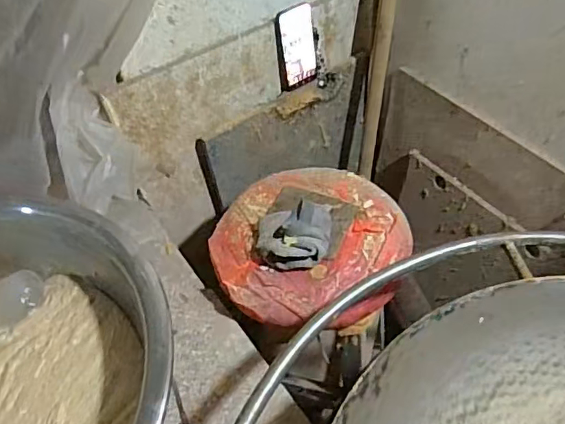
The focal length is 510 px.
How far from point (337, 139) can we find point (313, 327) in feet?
2.280

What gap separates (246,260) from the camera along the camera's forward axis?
803mm

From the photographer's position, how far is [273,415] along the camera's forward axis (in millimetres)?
702

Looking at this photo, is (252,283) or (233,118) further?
(233,118)

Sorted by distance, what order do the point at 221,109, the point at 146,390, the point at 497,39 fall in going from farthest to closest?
the point at 221,109 > the point at 497,39 > the point at 146,390

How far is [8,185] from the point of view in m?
0.801

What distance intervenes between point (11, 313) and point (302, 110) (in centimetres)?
65.4

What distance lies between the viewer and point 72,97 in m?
0.803

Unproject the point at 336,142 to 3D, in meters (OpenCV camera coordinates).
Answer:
(0.131, -0.169, 1.223)

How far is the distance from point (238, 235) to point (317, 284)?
15.9 centimetres

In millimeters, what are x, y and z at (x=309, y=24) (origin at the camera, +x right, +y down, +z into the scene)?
(52, -362, 981)

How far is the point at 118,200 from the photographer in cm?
86.6

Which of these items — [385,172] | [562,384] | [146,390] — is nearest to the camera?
[562,384]

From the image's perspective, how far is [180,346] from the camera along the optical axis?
79.0 centimetres

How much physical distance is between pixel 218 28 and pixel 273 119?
0.208 meters

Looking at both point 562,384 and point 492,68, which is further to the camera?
point 492,68

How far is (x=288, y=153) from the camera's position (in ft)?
3.720

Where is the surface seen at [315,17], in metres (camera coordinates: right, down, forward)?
(0.065, -0.386, 1.002)

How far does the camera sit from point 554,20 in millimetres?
780

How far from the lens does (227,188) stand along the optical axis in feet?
3.492

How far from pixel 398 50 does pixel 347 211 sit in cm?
46.6

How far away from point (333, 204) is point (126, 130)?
37.9 centimetres
